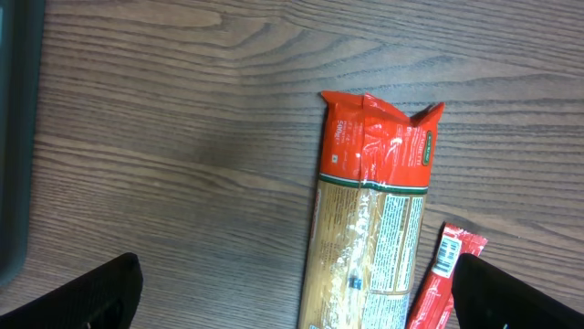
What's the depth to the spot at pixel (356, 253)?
The camera is 219 millimeters from the spot at pixel (356, 253).
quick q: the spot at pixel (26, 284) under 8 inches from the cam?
No
